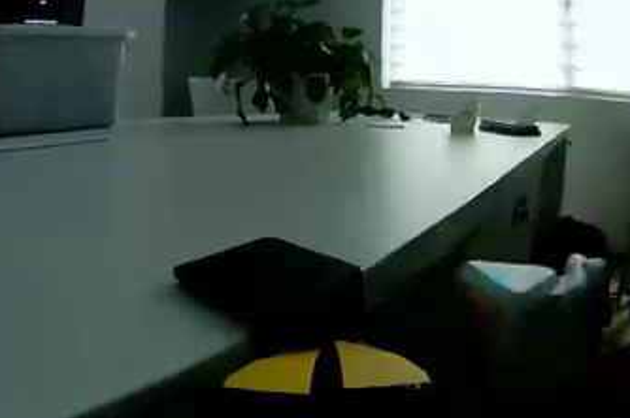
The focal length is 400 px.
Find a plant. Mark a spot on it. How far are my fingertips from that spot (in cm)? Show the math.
Where the fingertips would meet: pixel (319, 307), depth: about 12.4 cm
Plant: pixel (274, 44), depth: about 93.7 cm
Ahead = object depth - fingertip depth = 93.7 - 12.4 = 81.3 cm
Right of the fingertips: about -12.6 cm
Down from the fingertips: about -32.1 cm
Total distance = sqrt(ahead^2 + right^2 + down^2) = sqrt(81.3^2 + (-12.6)^2 + (-32.1)^2) = 88.3 cm
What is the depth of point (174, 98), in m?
4.08
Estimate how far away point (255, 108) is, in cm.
108.3
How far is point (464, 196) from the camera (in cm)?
26.5
